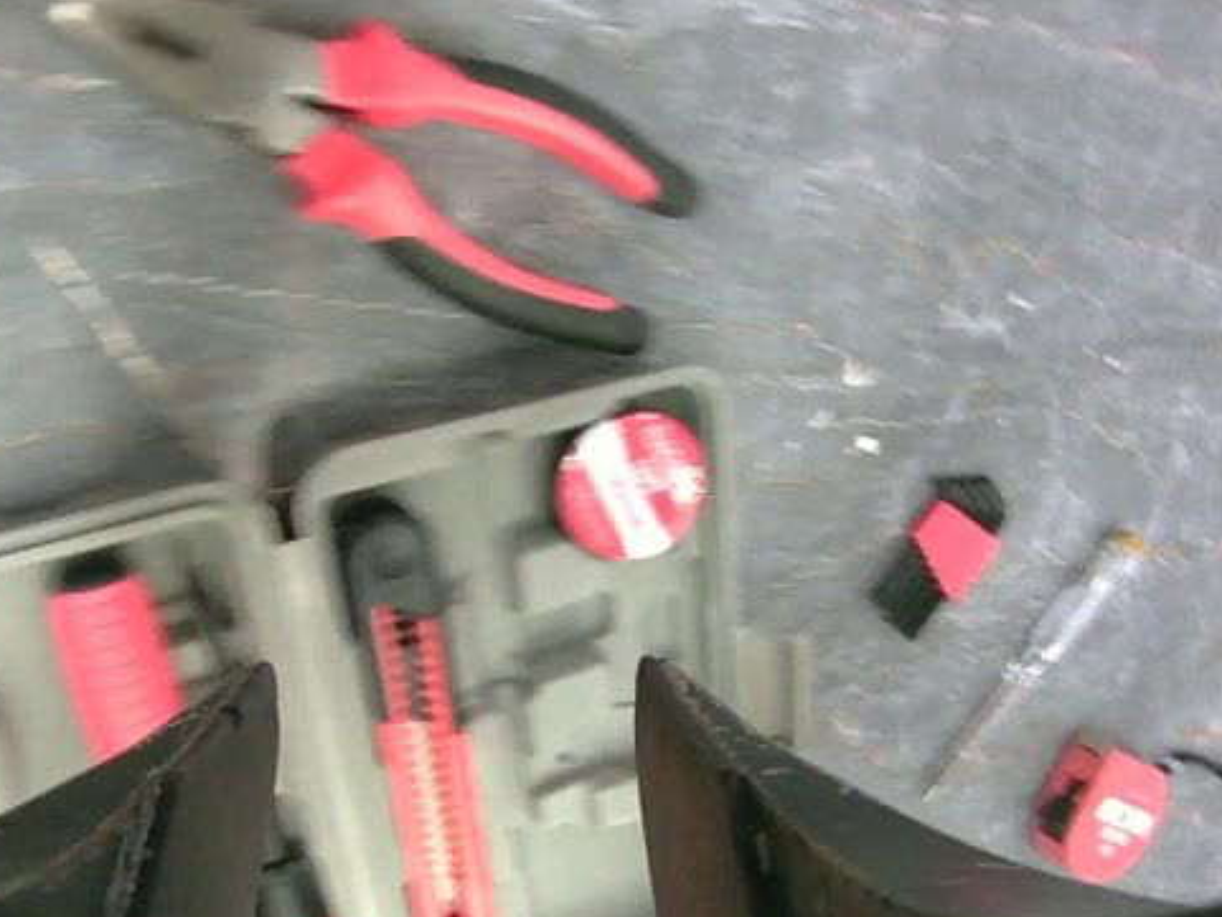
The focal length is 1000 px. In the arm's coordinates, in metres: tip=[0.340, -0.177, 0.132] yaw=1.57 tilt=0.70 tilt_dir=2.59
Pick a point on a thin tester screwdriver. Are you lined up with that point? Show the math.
Thin tester screwdriver: pixel (1032, 656)
Where the gripper would land if lowered straight down: (286, 539)
Gap right in the image ≈ 0.305 m
Gap up in the image ≈ -0.087 m
Image right, in the arm's axes = (cos(yaw), sin(yaw)) = (cos(1.57), sin(1.57)) = (0.001, 1.000)
Image up, in the arm's axes = (-sin(yaw), cos(yaw)) = (-1.000, 0.001)
Move = gap right × image right + gap up × image up = 0.305 × (0.001, 1.000) + (-0.087) × (-1.000, 0.001) = (0.087, 0.305) m
Goal = tip + move = (0.340, -0.177) + (0.087, 0.305) = (0.427, 0.128) m
Length of the move = √(0.087² + 0.305²) = 0.317 m
Lined up (within 0.02 m)? 0.317 ≥ 0.02, so no
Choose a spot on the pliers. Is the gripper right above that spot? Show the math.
Pliers: pixel (359, 184)
Where the gripper would land if lowered straight down: (286, 539)
Gap right in the image ≈ 0.020 m
Gap up in the image ≈ 0.081 m
Image right, in the arm's axes = (cos(yaw), sin(yaw)) = (cos(1.57), sin(1.57)) = (0.001, 1.000)
Image up, in the arm's axes = (-sin(yaw), cos(yaw)) = (-1.000, 0.001)
Move = gap right × image right + gap up × image up = 0.020 × (0.001, 1.000) + 0.081 × (-1.000, 0.001) = (-0.081, 0.020) m
Goal = tip + move = (0.340, -0.177) + (-0.081, 0.020) = (0.259, -0.157) m
Length of the move = √((-0.081)² + 0.020²) = 0.083 m
Lined up (within 0.02 m)? 0.083 ≥ 0.02, so no
